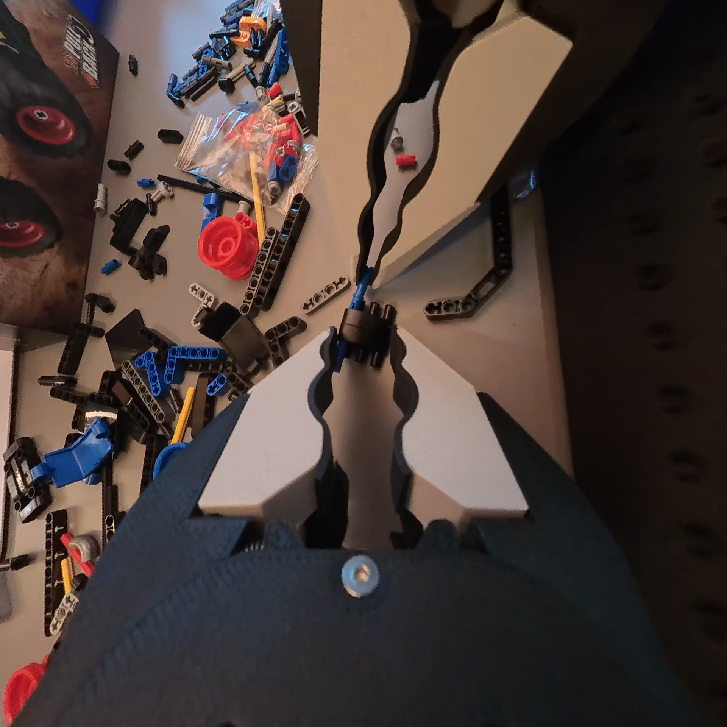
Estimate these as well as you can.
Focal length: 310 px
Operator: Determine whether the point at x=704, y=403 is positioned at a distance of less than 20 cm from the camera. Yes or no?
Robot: Yes
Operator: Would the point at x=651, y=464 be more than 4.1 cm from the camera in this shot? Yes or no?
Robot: Yes
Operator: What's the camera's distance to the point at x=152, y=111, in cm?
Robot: Approx. 24.5 cm
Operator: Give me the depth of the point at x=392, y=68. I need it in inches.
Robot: Approx. 3.3 in
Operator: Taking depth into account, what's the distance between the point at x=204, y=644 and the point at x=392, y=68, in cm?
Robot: Approx. 13.1 cm
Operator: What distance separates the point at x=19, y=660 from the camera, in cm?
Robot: Approx. 19.9 cm
